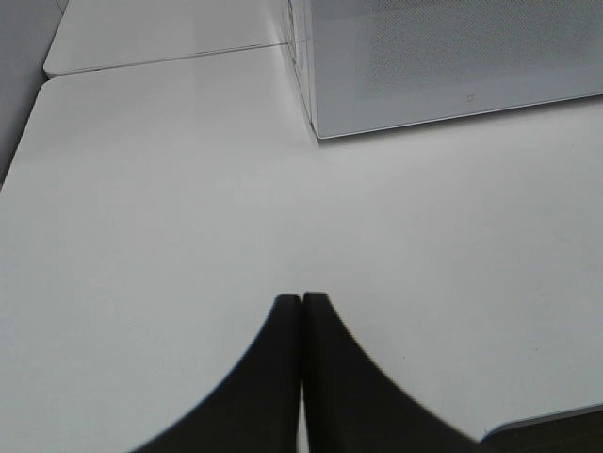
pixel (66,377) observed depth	15.1 inches.
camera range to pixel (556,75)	20.4 inches.
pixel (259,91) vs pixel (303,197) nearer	Pixel (303,197).
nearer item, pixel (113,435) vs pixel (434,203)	Pixel (113,435).
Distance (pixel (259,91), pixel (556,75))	14.1 inches.
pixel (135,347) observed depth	15.6 inches.
